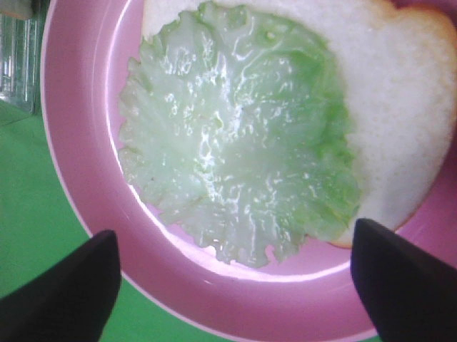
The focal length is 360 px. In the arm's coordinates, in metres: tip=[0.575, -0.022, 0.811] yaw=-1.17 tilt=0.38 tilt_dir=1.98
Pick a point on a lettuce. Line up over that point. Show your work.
Lettuce: at (235, 142)
Going straight down, the gripper lands at: (261, 197)
Error right in the image ≈ -0.013 m
Error up in the image ≈ 0.023 m
Image right, in the arm's axes = (cos(yaw), sin(yaw)) = (cos(-1.17), sin(-1.17)) = (0.390, -0.921)
Image up, in the arm's axes = (-sin(yaw), cos(yaw)) = (0.921, 0.390)
Move = error right * image right + error up * image up = -0.013 * (0.390, -0.921) + 0.023 * (0.921, 0.390) = (0.016, 0.021) m
Goal = tip + move = (0.575, -0.022) + (0.016, 0.021) = (0.591, -0.001) m
Distance to move = sqrt(0.016^2 + 0.021^2) = 0.026 m
Already lined up (within 0.02 m)? 0.026 >= 0.02, so no
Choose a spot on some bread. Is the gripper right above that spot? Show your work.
Bread: at (386, 106)
Going straight down, the gripper lands at: (261, 197)
Error right in the image ≈ 0.043 m
Error up in the image ≈ 0.045 m
Image right, in the arm's axes = (cos(yaw), sin(yaw)) = (cos(-1.17), sin(-1.17)) = (0.390, -0.921)
Image up, in the arm's axes = (-sin(yaw), cos(yaw)) = (0.921, 0.390)
Move = error right * image right + error up * image up = 0.043 * (0.390, -0.921) + 0.045 * (0.921, 0.390) = (0.058, -0.022) m
Goal = tip + move = (0.575, -0.022) + (0.058, -0.022) = (0.633, -0.044) m
Distance to move = sqrt(0.058^2 + (-0.022)^2) = 0.062 m
Lined up (within 0.02 m)? 0.062 >= 0.02, so no
